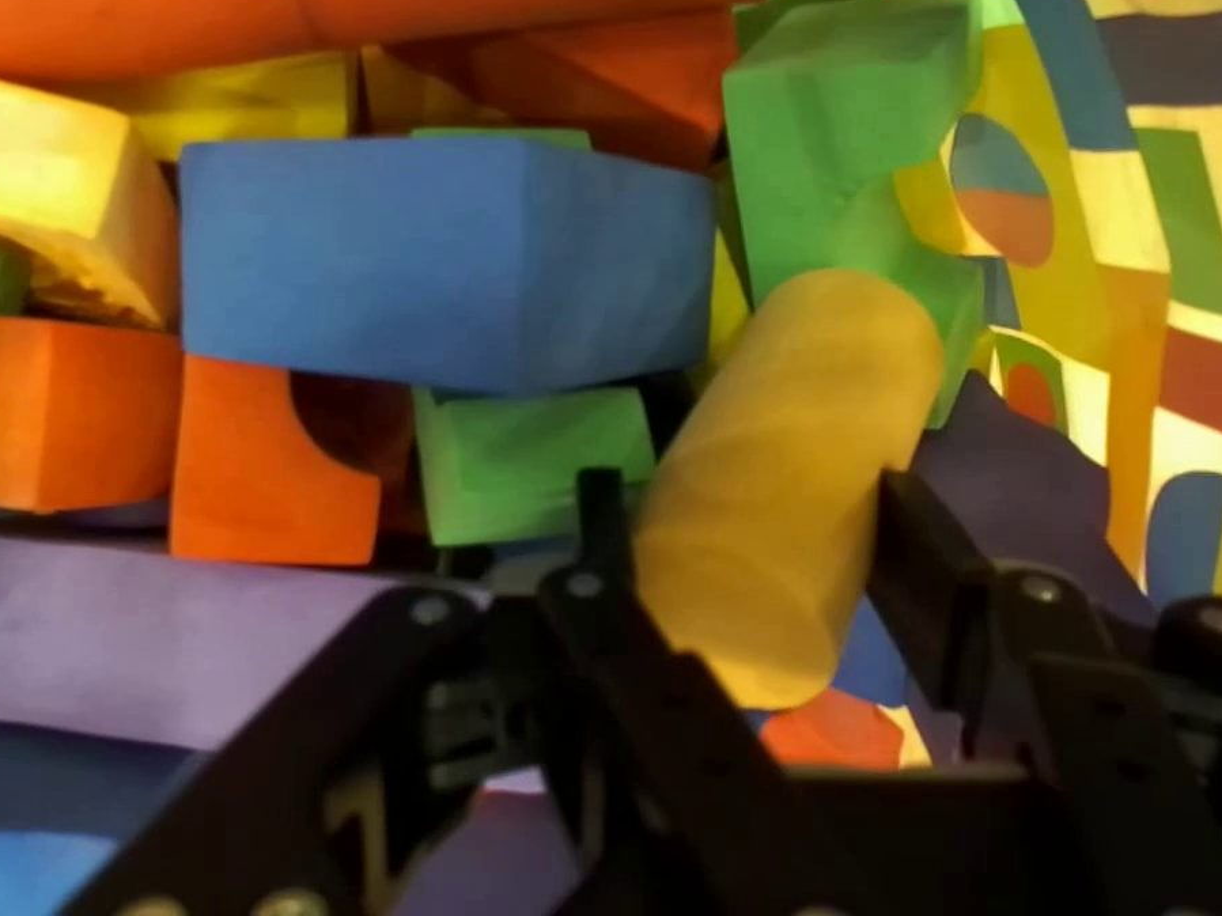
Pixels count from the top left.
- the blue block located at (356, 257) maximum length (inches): 4.0
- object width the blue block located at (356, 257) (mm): 40
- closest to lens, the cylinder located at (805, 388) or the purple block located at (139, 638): cylinder
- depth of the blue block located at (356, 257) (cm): 16.3
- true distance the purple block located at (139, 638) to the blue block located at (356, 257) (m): 0.098
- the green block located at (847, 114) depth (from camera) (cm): 18.0
